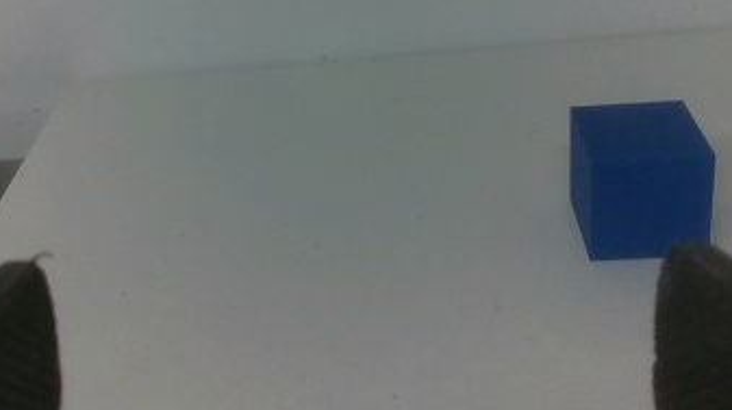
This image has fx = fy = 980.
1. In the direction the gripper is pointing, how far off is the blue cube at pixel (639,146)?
26.6 centimetres
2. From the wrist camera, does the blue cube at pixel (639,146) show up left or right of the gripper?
Right
